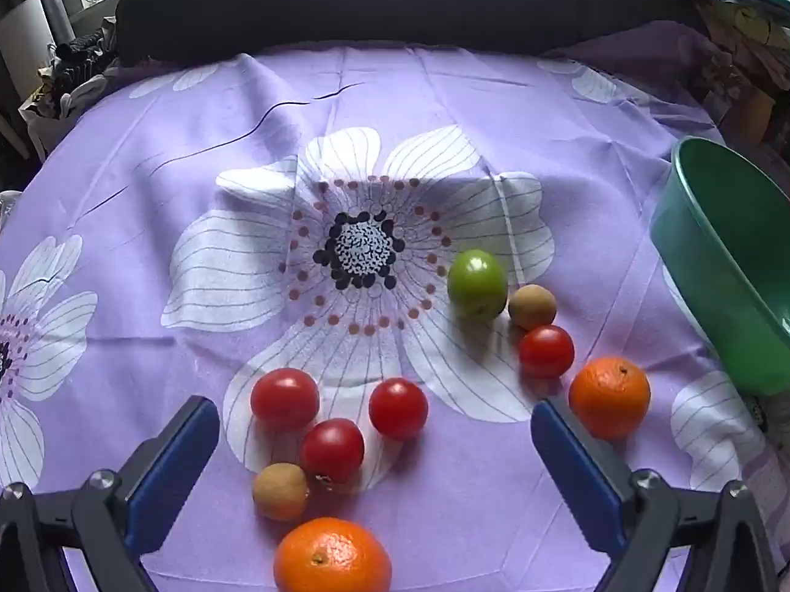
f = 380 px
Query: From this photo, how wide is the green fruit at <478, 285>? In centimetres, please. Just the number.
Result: 3.1
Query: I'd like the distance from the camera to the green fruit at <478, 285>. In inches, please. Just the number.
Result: 7.1
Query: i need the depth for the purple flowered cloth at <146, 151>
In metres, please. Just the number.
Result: 0.284
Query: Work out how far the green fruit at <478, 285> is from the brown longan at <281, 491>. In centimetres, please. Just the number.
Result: 13.0
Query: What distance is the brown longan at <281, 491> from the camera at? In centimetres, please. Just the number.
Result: 13.1
